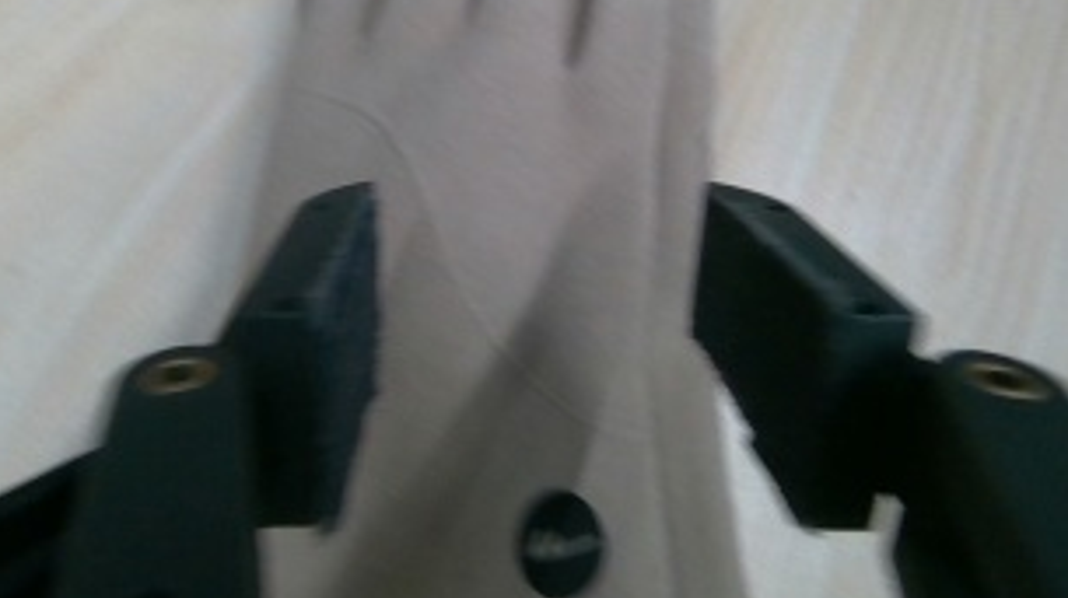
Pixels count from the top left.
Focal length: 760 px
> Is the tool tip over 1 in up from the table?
yes
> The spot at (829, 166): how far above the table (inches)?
Its height is 0.0 in.
